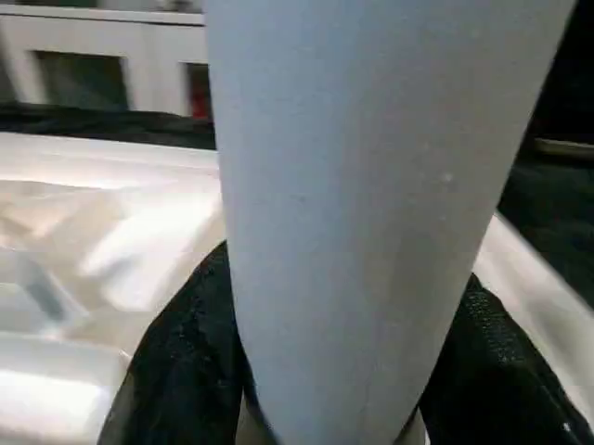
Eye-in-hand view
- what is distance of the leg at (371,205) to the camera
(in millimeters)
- I'd say 50 mm.
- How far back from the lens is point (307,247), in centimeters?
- Around 5.4 cm.
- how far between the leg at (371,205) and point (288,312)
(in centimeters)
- approx 2.3 cm
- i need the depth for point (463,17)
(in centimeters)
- Close to 3.8 cm.
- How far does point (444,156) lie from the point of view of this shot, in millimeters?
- Looks like 47 mm.
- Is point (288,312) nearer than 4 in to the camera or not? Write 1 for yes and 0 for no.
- 1
